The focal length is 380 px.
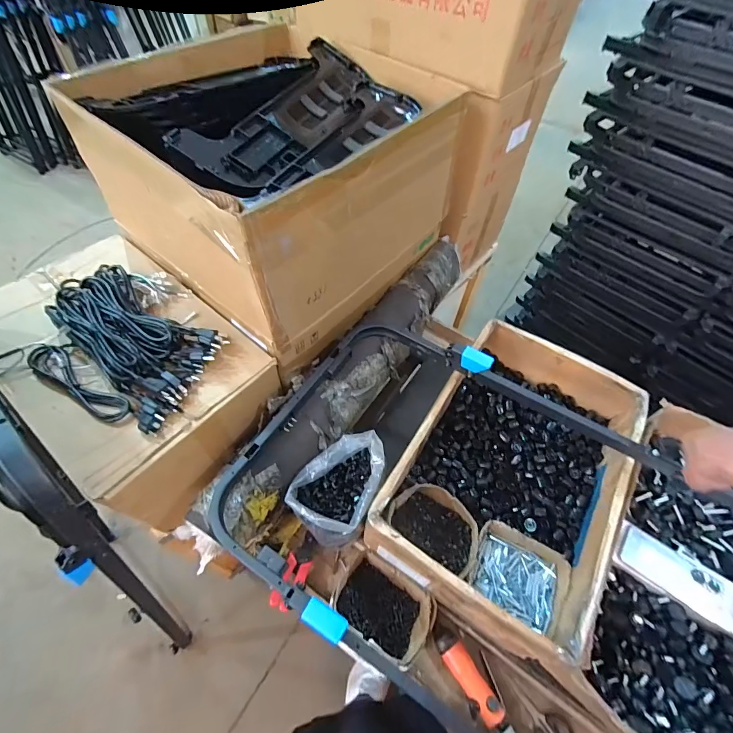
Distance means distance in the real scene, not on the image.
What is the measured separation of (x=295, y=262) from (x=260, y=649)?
1219 millimetres

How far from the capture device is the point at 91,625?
1189 millimetres

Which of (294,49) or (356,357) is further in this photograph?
(294,49)

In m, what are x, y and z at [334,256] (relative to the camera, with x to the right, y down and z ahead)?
(-0.054, -0.186, 0.651)

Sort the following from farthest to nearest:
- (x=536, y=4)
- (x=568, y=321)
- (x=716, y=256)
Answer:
(x=568, y=321)
(x=716, y=256)
(x=536, y=4)

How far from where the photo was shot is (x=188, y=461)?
631mm

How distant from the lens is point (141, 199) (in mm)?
655

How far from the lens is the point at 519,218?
233.3 cm

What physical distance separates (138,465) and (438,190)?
2.552 feet

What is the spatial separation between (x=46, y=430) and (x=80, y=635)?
37.59 inches

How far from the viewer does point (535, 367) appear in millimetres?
866

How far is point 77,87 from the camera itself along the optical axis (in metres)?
0.648

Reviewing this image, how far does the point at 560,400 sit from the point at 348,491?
1.710ft

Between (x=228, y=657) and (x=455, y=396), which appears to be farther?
(x=228, y=657)

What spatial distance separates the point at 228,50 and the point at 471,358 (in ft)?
2.784

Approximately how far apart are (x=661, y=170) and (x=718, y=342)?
551 mm

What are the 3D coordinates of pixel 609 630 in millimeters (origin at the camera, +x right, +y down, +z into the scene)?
(420, 456, 663)

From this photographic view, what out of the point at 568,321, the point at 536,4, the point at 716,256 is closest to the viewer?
the point at 536,4

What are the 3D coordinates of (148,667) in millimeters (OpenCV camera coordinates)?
(-641, 885, 1127)

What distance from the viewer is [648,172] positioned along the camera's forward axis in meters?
1.152

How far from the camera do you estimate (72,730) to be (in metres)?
1.013

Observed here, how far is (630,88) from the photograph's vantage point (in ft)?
3.598

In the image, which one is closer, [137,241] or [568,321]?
[137,241]
